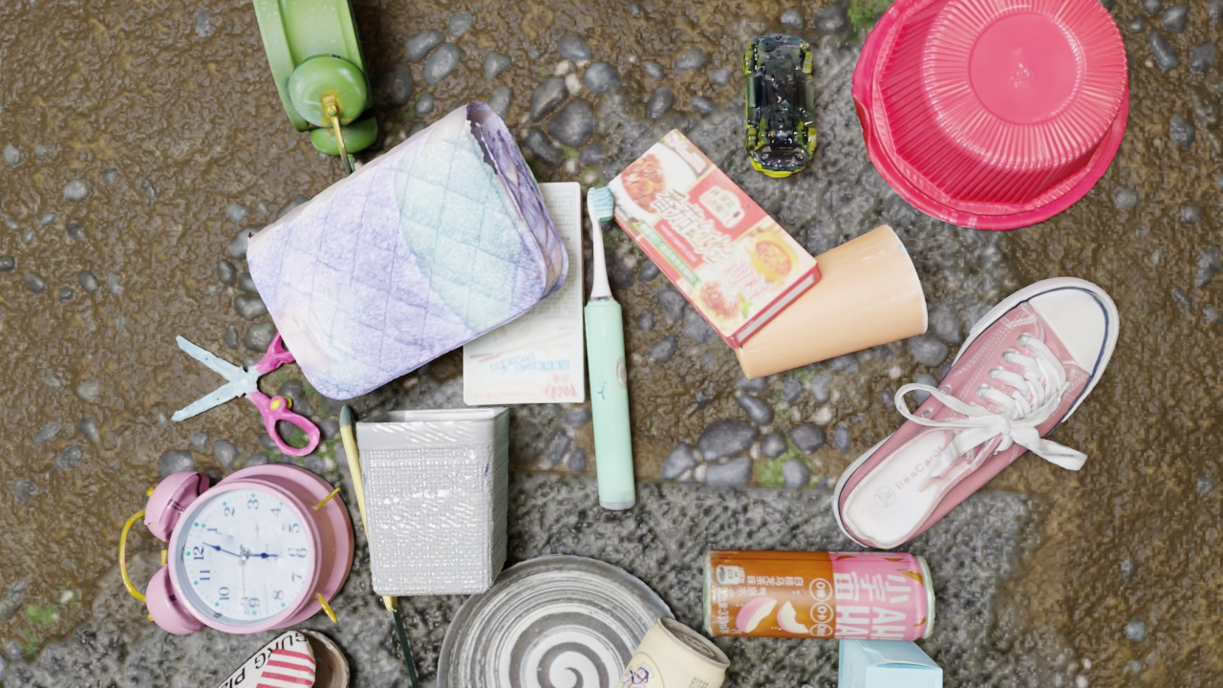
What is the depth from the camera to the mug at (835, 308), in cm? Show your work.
Edges: (734, 349), (925, 297)
Real size across the view ≈ 13.5 cm
Apparent size = √((925 - 734)² + (349 - 297)²) = 198 px
Focal length ≈ 880 px
Depth = focal length × real size / apparent size = 880 × 13.5 / 198 = 60.0 cm
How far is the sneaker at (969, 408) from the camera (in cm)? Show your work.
Edges: (849, 538), (1116, 306)
Real size across the view ≈ 23.4 cm
Apparent size = √((1116 - 849)² + (538 - 306)²) = 354 px
Depth = focal length × real size / apparent size = 880 × 23.4 / 354 = 58.2 cm
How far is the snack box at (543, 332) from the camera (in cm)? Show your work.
Edges: (542, 182), (542, 403)
Real size across the view ≈ 15.7 cm
Apparent size = 403 - 182 = 221 px
Depth = focal length × real size / apparent size = 880 × 15.7 / 221 = 62.5 cm
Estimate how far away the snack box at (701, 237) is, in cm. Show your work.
Edges: (639, 156), (780, 311)
Real size across the view ≈ 14.1 cm
Apparent size = √((780 - 639)² + (311 - 156)²) = 210 px
Depth = focal length × real size / apparent size = 880 × 14.1 / 210 = 59.1 cm
